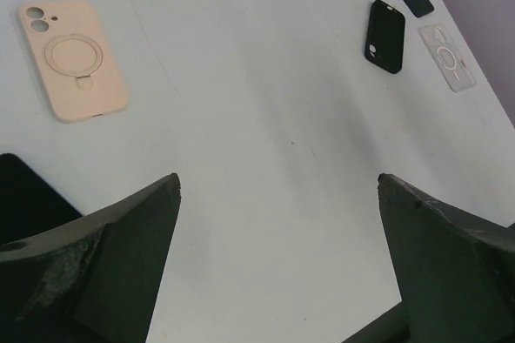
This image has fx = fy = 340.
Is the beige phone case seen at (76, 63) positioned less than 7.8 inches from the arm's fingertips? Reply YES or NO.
NO
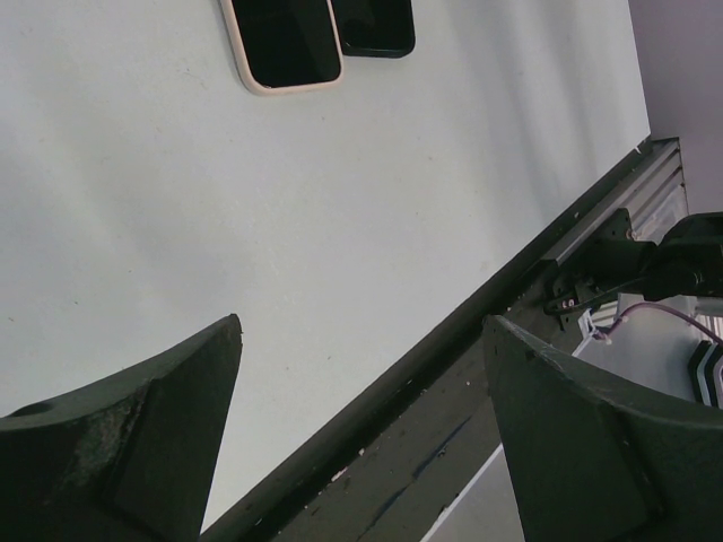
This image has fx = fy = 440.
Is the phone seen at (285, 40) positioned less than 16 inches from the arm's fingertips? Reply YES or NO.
YES
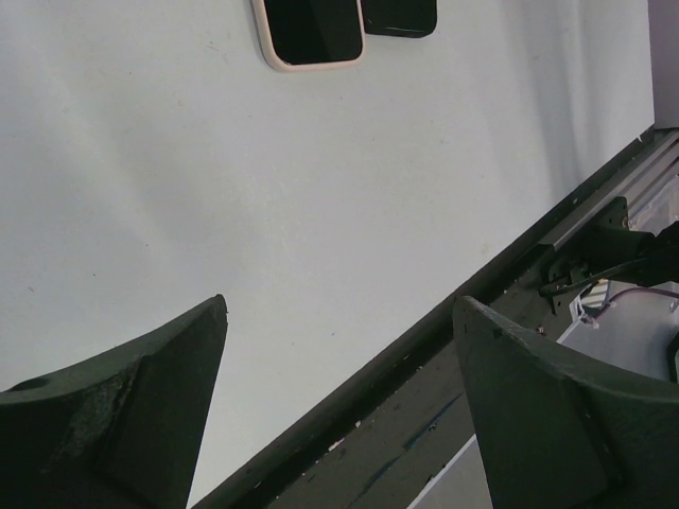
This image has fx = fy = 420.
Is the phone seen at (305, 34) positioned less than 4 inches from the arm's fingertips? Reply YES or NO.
NO
